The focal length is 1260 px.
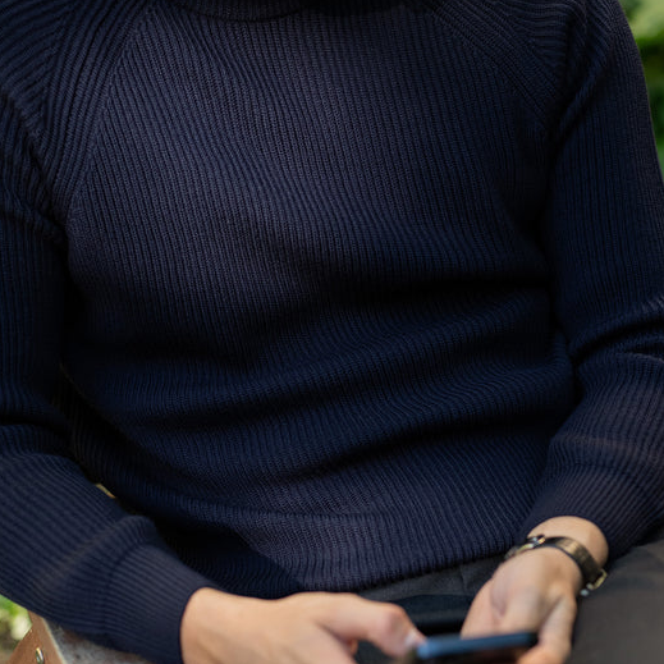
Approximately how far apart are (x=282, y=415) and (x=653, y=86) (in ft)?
8.35

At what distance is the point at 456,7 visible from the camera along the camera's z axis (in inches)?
63.4

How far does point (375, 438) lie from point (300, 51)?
480 mm

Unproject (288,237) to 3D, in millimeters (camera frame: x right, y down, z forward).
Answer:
(-51, -111, 1483)

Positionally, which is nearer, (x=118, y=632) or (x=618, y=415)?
(x=118, y=632)

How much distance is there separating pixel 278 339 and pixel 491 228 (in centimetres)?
31

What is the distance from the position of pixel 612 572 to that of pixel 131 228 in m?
0.68

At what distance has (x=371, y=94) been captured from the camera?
5.10ft

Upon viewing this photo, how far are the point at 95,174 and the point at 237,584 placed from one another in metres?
0.52

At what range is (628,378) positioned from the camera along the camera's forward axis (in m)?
1.60

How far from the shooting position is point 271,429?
153cm

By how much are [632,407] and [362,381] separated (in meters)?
0.34

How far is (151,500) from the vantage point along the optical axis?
160 centimetres

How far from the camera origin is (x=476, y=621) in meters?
1.37

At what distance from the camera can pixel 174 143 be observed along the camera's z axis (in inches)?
58.5

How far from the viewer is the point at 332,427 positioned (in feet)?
5.00

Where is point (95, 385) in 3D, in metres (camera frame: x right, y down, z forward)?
(-0.30, 0.07, 1.61)

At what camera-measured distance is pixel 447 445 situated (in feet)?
5.11

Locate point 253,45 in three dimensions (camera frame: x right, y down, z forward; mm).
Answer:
(-95, -348, 1534)
